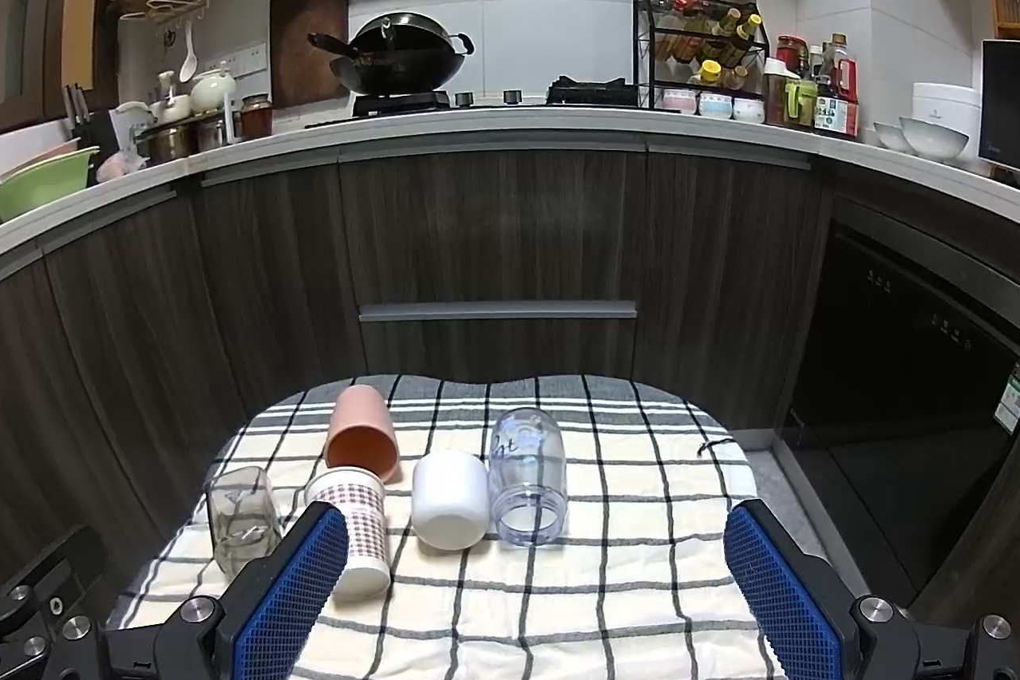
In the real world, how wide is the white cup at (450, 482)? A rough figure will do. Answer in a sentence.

I'd estimate 0.06 m.

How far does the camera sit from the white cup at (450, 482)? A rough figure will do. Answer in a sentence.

That's 0.38 m.

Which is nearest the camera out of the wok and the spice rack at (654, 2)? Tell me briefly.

Looks like the wok.

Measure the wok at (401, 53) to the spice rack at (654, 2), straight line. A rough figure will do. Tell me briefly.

Looks like 0.68 m.

